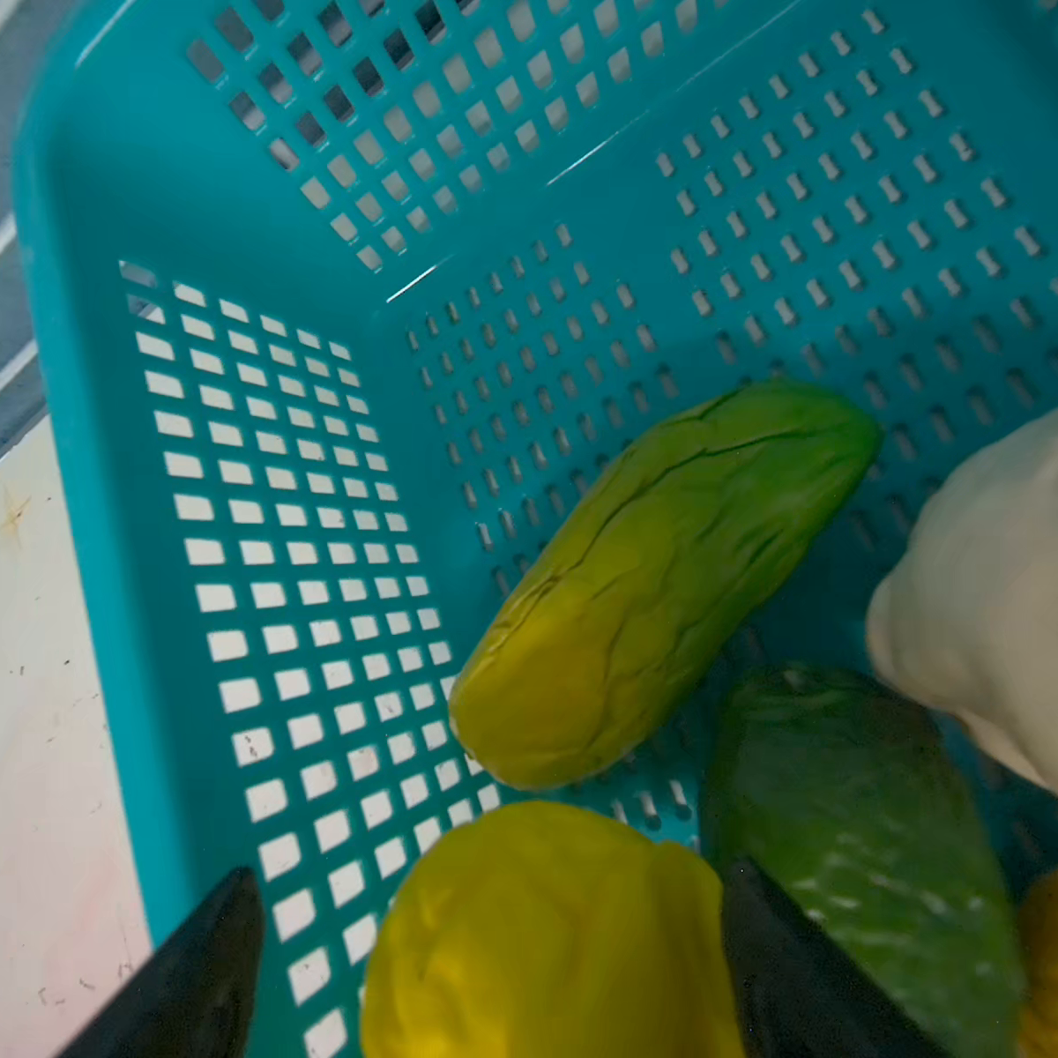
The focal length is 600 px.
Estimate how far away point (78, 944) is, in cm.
26.4
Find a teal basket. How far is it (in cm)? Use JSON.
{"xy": [406, 240], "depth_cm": 20.6}
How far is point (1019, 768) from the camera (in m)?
0.112
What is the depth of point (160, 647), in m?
0.118
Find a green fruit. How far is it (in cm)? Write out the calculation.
Position in the image: (694, 526)
Endpoints: (488, 770), (812, 386)
Size in pixels = √((812 - 488)² + (770 - 386)²) = 502 px
Physical size ≈ 11.3 cm
Distance = focal length × physical size / size in pixels = 600 × 11.3 / 502 = 13.5 cm
